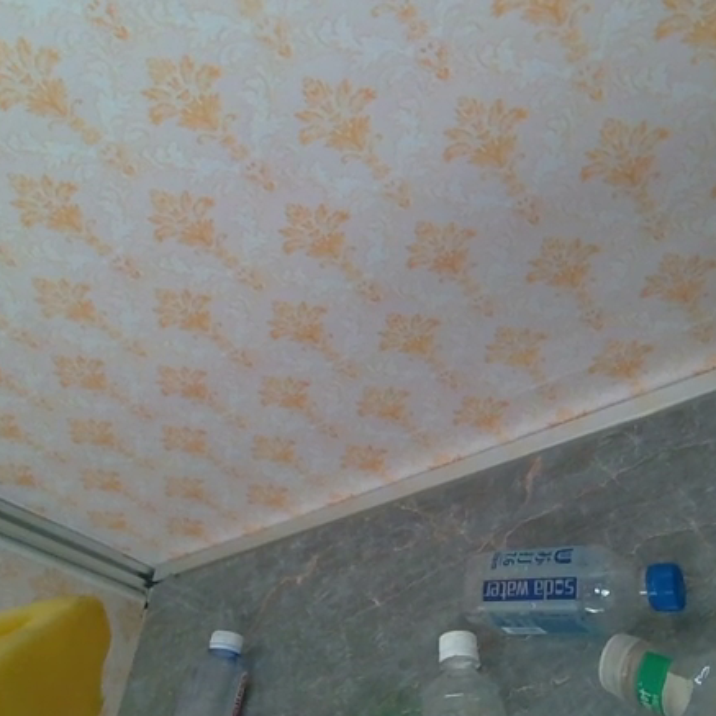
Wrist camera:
Q: For someone opposite the camera, to bring the blue-labelled bottle at (x=557, y=589) closer to the blue cap at (x=666, y=589), should I say move it to your left or right?
A: Left.
Q: If this photo were flipped top to bottom, which half would the blue-labelled bottle at (x=557, y=589) appear in, left or right?
A: Right.
